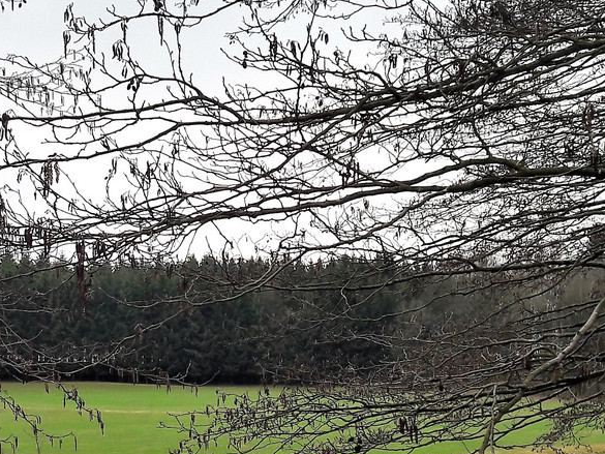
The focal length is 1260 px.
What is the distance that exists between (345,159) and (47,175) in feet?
3.51

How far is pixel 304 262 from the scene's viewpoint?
501 cm

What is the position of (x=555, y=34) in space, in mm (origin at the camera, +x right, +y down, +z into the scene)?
(899, -679, 4722)

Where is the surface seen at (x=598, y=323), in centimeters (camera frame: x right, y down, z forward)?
(114, 38, 499)

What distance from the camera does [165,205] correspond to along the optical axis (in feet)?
14.6

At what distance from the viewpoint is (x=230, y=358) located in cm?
564

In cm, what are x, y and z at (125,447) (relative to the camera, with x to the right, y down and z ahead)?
(-509, 632, 3561)

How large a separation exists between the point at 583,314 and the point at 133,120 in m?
2.68

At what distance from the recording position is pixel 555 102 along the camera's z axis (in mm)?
5600

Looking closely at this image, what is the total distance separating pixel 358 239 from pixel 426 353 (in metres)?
1.48

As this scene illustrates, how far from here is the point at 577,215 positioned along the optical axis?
5413mm

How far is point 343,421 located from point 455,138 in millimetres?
1407

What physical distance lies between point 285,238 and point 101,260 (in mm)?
739

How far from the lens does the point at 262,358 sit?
6.08 meters

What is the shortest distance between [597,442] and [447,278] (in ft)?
78.1

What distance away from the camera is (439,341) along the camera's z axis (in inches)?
247

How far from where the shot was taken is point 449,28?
5779 mm

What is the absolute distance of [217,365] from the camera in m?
5.73
